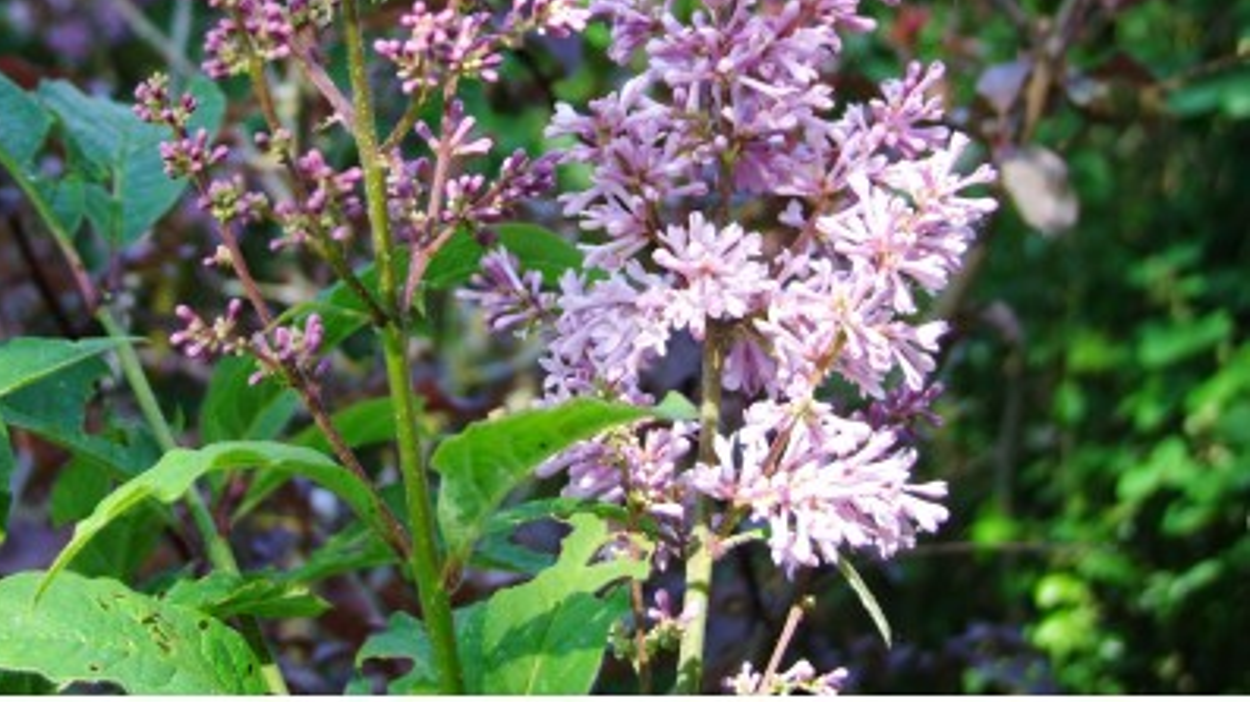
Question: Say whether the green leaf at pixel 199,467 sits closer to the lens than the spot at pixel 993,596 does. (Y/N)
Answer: Y

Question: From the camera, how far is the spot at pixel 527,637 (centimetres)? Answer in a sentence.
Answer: The range from the camera to the spot at pixel 527,637 is 74.4 centimetres.

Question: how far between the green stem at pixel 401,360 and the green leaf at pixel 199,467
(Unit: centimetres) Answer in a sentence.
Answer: In the real scene, the green stem at pixel 401,360 and the green leaf at pixel 199,467 are separated by 6.8 centimetres, point to point.

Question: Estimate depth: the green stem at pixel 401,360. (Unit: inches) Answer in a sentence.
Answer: The camera sees the green stem at pixel 401,360 at a depth of 28.5 inches.

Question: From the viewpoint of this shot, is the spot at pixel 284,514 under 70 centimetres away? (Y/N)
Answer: N

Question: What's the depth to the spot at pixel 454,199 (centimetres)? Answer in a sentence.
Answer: In camera coordinates, the spot at pixel 454,199 has a depth of 71.7 centimetres.

